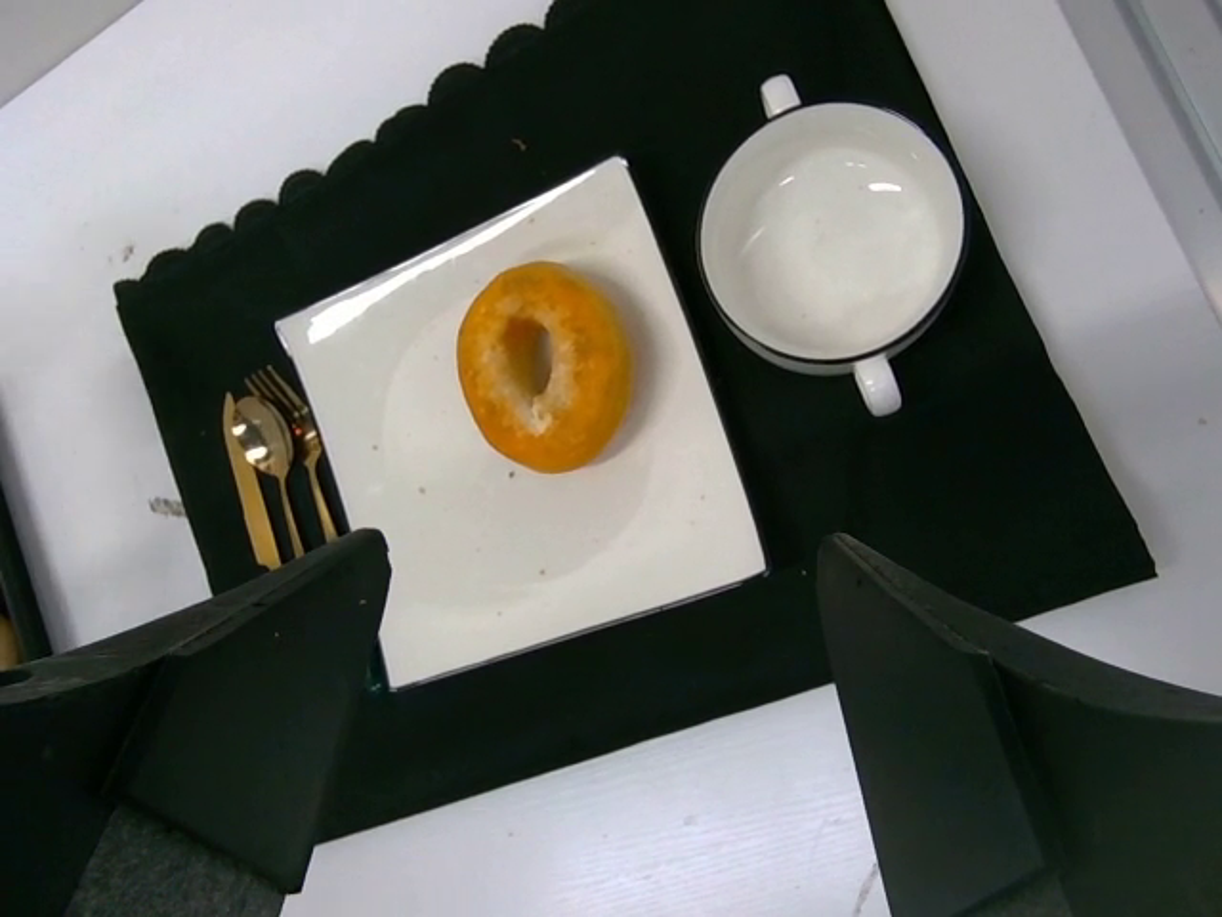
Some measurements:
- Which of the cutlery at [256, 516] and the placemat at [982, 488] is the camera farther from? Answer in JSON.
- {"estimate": "cutlery"}
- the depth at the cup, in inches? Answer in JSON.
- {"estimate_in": 13}
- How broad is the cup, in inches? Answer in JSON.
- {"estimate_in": 4}
